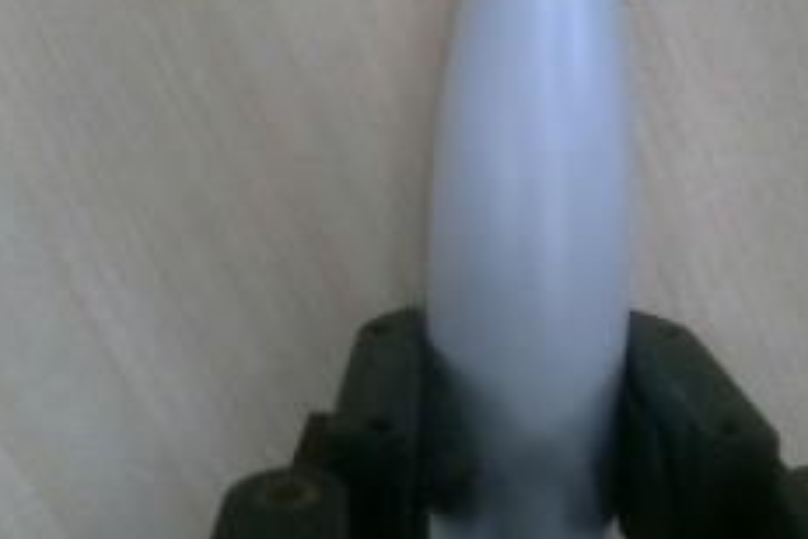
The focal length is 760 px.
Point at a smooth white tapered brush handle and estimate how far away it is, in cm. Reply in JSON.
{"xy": [526, 267], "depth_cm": 8.1}
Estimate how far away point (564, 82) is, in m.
0.08
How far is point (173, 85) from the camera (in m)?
0.10
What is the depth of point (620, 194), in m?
0.08
